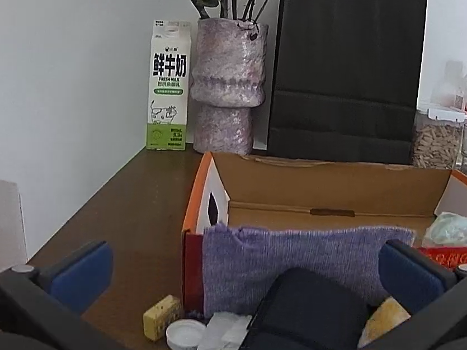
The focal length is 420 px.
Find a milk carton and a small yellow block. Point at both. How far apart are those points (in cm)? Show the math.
Milk carton: pixel (170, 42), depth ~ 71.2 cm
Small yellow block: pixel (164, 312), depth ~ 27.0 cm
Offset across the image ~ 30.1 cm
Depth offset = 71.2 - 27.0 = 44.2 cm
Distance = sqrt(offset across the image**2 + depth offset**2) = sqrt(30.1**2 + 44.2**2) = 53.5 cm
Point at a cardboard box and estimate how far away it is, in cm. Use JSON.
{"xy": [276, 194], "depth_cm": 51.5}
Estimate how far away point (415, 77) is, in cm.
67.3
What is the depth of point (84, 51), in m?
0.812
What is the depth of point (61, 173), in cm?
87.7
